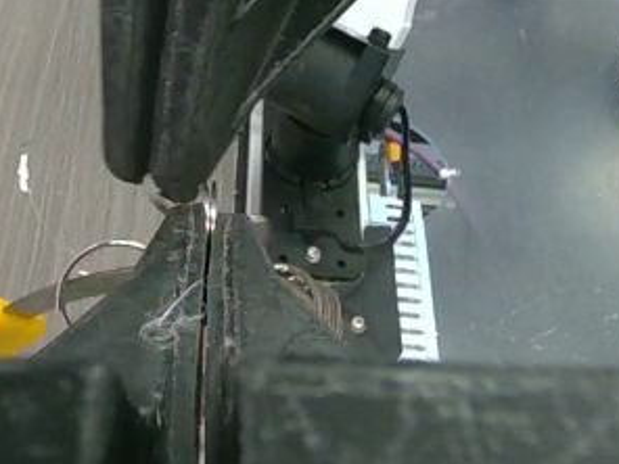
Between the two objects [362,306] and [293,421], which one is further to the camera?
[362,306]

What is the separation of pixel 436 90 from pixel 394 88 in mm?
182

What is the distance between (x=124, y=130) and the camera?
0.15m

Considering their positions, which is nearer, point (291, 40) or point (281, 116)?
point (291, 40)

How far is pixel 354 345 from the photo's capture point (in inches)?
21.38

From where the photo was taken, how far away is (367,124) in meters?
0.51

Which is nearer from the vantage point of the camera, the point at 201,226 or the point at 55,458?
the point at 55,458

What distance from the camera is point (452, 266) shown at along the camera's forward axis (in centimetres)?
59.0

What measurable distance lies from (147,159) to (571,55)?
641 mm

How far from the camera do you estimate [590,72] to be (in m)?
0.72

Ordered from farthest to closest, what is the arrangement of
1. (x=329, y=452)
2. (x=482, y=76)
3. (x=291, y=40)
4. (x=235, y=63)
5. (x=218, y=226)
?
(x=482, y=76) > (x=291, y=40) > (x=235, y=63) > (x=218, y=226) > (x=329, y=452)

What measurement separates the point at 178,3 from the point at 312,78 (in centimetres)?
35.1

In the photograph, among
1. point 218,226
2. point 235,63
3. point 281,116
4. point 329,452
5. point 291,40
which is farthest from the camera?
point 281,116

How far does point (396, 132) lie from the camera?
646 millimetres

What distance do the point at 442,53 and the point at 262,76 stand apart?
555mm

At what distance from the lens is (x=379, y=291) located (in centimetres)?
56.7

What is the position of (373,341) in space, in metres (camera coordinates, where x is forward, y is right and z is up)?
(0.547, 0.039, -0.069)

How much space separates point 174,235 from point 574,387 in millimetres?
96

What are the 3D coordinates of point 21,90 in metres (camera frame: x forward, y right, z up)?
(0.596, -0.218, 0.106)

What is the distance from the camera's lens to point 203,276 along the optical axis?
109mm

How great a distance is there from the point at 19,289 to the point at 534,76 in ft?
1.48

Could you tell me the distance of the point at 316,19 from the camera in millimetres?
176

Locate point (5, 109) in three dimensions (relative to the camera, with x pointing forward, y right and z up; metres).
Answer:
(0.584, -0.226, 0.090)
